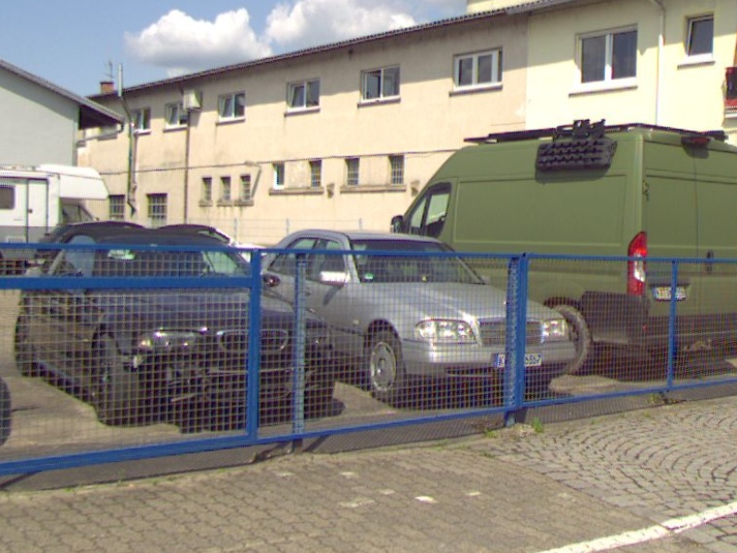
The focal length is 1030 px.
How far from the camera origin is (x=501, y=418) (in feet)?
26.0

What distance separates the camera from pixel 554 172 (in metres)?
11.0

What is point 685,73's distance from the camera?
74.3ft

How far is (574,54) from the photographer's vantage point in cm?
2520

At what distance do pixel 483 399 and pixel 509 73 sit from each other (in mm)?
19169

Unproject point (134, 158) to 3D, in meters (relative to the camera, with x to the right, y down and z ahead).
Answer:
(-10.00, -4.86, 44.32)

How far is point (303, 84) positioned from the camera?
1370 inches

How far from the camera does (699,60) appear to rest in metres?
22.3

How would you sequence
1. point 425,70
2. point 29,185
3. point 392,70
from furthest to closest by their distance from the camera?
point 392,70
point 425,70
point 29,185

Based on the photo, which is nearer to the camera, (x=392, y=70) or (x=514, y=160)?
(x=514, y=160)

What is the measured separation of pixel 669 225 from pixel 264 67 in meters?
27.8

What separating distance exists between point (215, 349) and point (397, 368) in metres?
2.04

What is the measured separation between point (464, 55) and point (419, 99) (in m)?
2.04

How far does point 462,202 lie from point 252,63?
2488cm

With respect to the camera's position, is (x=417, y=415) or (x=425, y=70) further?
(x=425, y=70)

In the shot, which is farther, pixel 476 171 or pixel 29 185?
pixel 29 185

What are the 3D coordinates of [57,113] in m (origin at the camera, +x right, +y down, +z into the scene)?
(-10.43, -5.30, 34.86)

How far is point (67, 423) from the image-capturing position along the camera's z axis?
7242 millimetres

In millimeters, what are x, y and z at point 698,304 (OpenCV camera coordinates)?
(3435, 275, 10562)

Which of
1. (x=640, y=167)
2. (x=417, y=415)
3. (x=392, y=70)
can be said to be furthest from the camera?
(x=392, y=70)

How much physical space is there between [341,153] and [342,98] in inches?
67.2

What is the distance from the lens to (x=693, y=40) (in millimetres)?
22690

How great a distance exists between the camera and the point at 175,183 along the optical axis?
41.4 metres
